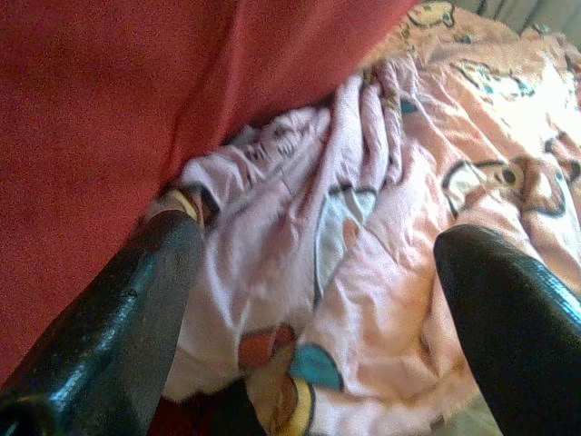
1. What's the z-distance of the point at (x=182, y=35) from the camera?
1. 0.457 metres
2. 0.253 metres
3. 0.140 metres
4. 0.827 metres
3
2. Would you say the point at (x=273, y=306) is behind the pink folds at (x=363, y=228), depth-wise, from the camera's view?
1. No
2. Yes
1
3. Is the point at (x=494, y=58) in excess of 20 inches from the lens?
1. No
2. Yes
2
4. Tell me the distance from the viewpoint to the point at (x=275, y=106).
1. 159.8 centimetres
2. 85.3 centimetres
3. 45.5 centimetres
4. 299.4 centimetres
3
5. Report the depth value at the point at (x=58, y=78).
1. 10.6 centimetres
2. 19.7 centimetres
1
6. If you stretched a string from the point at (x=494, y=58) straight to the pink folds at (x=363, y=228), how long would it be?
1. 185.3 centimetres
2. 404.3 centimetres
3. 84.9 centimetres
3
